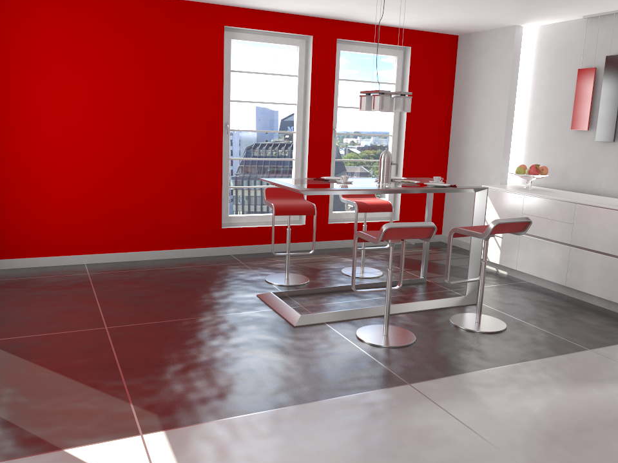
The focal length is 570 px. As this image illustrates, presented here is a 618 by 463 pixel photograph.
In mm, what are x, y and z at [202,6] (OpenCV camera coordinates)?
(-1061, -2244, 5693)

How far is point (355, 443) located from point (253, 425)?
503mm

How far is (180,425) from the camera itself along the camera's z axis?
2.75 metres

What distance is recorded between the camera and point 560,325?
14.5ft

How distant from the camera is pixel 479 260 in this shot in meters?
4.80

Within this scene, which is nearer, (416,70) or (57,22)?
(57,22)

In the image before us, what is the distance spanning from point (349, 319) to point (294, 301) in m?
0.59

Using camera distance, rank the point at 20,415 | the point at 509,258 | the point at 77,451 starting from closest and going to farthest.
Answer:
the point at 77,451, the point at 20,415, the point at 509,258

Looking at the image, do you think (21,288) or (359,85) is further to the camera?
(359,85)

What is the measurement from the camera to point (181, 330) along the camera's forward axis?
399cm

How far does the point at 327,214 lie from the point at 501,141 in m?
2.14

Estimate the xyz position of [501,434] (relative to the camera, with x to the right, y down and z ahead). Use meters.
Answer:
(0.94, 0.99, 2.80)

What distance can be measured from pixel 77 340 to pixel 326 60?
4083 millimetres

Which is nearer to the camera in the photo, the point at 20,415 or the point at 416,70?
the point at 20,415

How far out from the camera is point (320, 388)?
320 centimetres

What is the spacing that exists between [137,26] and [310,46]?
6.10ft

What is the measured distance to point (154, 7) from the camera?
5.50 m

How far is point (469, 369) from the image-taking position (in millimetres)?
3529

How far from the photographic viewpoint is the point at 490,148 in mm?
6636

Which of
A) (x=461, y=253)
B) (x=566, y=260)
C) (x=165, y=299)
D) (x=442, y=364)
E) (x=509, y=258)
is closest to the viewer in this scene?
(x=442, y=364)

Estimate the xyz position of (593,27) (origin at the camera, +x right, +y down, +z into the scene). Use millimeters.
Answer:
(2788, -2000, 5585)

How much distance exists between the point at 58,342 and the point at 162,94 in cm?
288

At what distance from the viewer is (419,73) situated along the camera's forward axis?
6.91 metres
